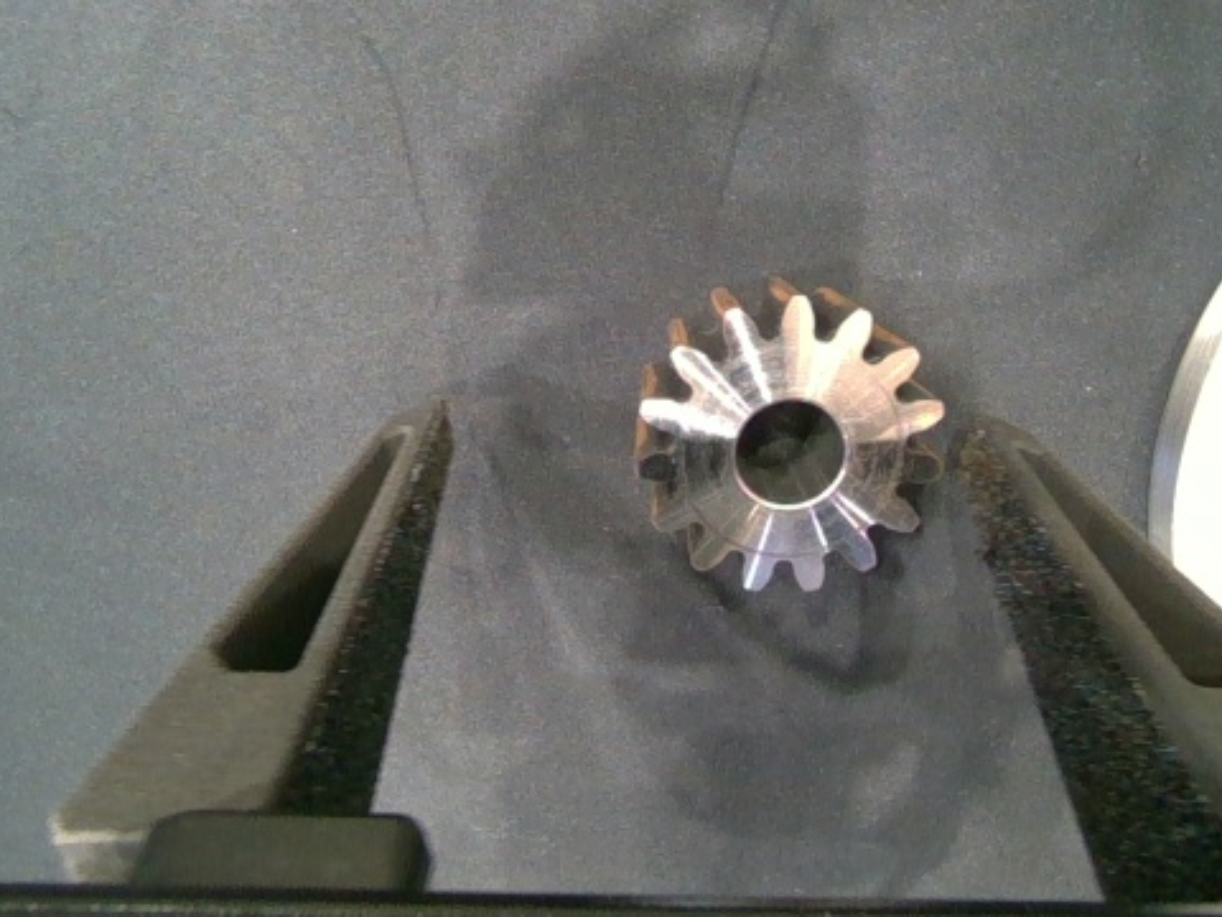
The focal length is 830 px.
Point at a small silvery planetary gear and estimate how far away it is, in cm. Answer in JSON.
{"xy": [775, 454], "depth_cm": 11.9}
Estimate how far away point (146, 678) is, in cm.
15.2
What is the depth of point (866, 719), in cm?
15.3
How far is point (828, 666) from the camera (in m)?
0.150
